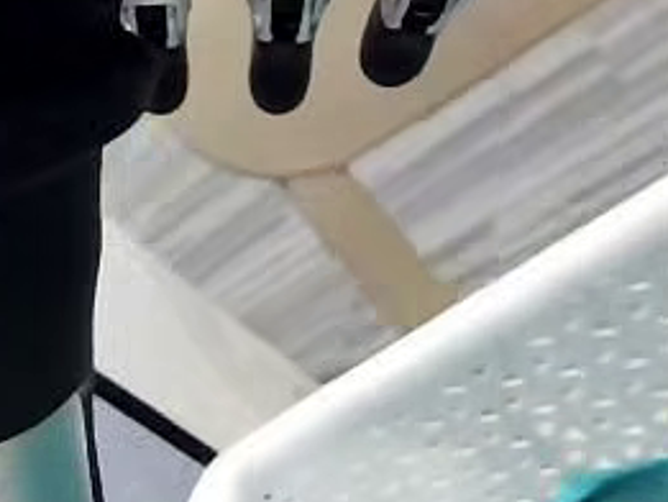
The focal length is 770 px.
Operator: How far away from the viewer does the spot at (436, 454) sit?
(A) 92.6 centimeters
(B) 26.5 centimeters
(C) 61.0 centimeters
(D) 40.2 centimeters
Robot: B
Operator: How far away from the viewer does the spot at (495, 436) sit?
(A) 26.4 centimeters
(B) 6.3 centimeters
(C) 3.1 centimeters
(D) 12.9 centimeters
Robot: A
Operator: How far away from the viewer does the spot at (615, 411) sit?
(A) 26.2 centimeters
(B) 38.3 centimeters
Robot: A
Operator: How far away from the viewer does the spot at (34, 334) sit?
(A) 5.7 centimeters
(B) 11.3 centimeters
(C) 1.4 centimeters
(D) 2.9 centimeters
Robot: A
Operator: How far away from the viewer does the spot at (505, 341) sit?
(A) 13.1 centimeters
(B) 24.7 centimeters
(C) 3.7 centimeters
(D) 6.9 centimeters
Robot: B
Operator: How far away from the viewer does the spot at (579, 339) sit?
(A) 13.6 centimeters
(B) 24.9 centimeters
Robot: B
